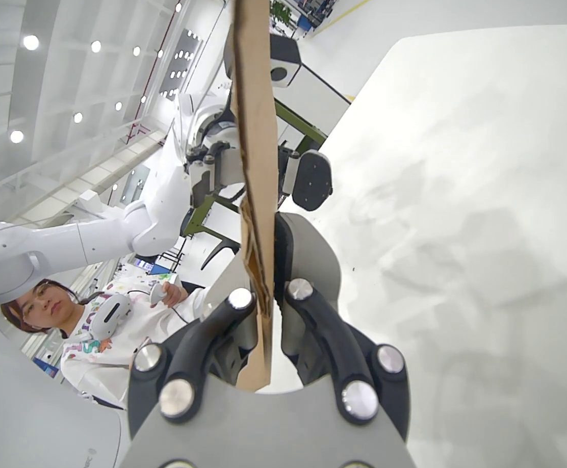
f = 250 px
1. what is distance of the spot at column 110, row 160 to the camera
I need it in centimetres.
About 491.3 cm.
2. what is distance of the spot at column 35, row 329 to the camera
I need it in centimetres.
About 71.0 cm.
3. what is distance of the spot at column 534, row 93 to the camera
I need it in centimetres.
About 18.9 cm.
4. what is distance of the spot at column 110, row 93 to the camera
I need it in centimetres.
About 446.4 cm.
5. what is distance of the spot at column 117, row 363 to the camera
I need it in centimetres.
About 74.3 cm.
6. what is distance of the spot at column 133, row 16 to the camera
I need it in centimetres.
About 389.2 cm.
